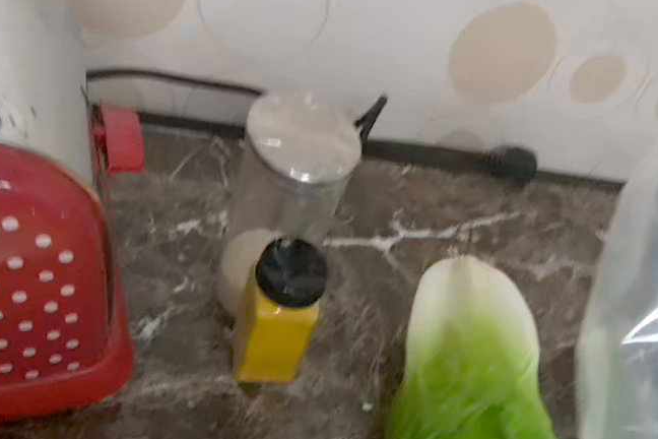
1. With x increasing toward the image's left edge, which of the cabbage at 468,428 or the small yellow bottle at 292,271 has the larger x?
the small yellow bottle
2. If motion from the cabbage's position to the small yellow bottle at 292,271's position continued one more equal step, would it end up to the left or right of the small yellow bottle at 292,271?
left
